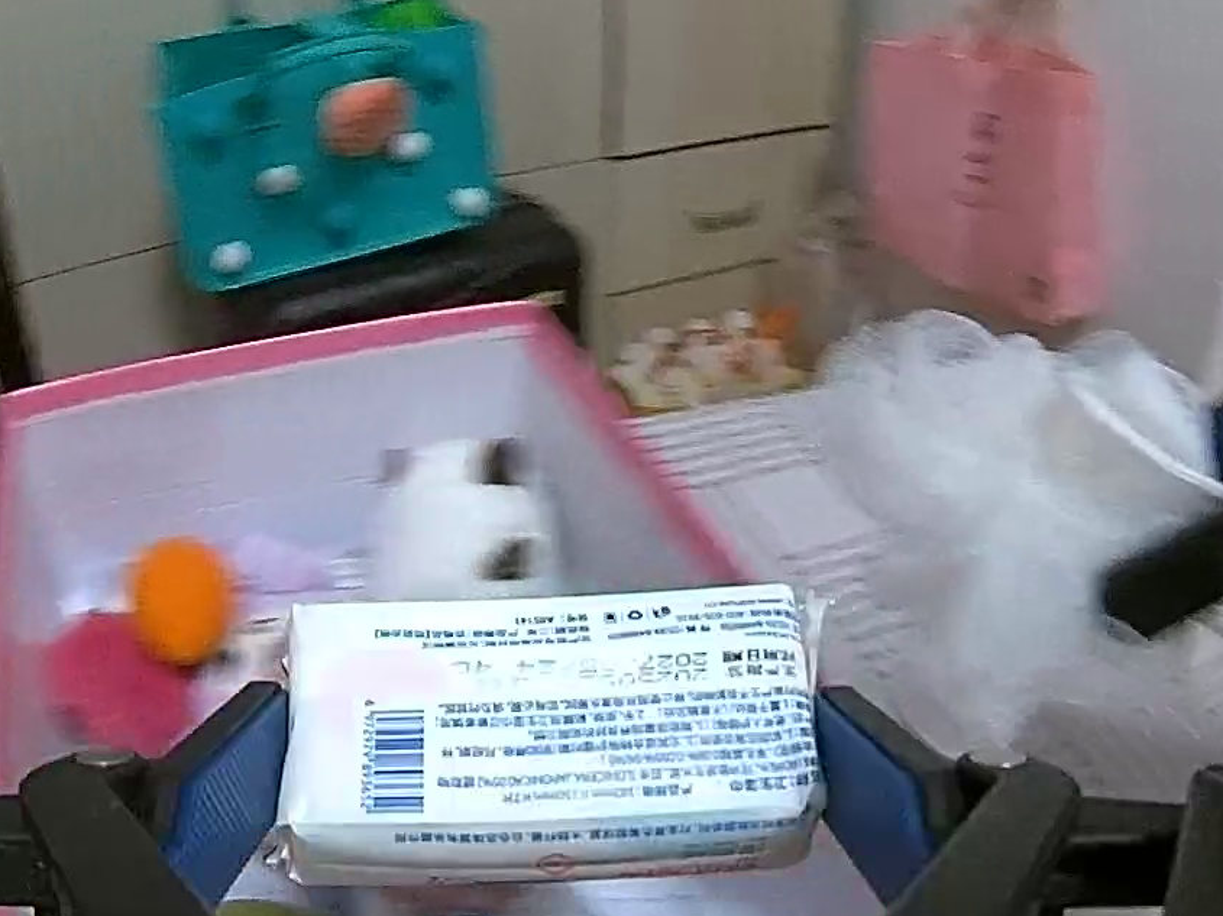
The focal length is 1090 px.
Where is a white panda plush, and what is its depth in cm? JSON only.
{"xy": [468, 515], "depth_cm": 38.1}
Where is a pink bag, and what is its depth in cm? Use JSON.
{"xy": [982, 129], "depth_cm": 104.8}
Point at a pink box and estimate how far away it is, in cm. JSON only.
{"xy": [258, 437], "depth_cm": 40.5}
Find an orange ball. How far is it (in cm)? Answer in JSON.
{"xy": [178, 586], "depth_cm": 34.7}
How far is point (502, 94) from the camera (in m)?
1.159
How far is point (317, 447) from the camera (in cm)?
41.5
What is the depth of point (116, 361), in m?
1.111
